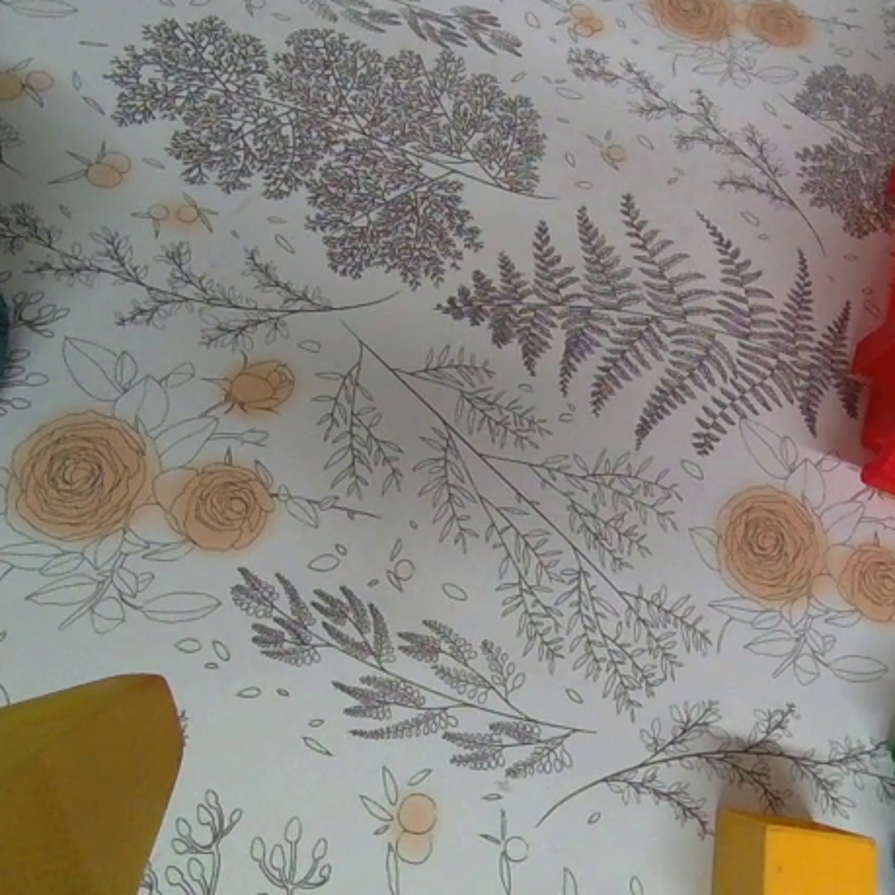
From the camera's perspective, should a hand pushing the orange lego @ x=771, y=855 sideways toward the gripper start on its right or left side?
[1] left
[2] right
[2] right
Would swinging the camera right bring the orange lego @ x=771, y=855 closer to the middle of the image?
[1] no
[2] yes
[2] yes
